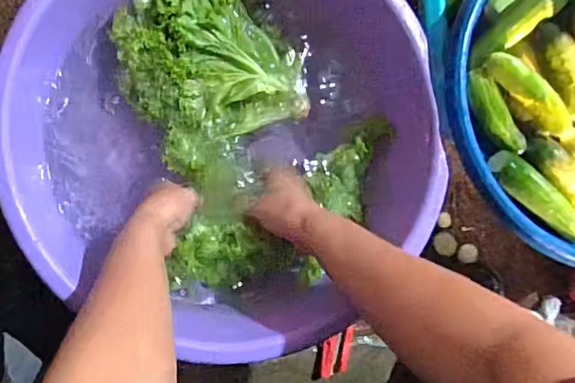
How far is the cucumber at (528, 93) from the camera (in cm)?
50.4
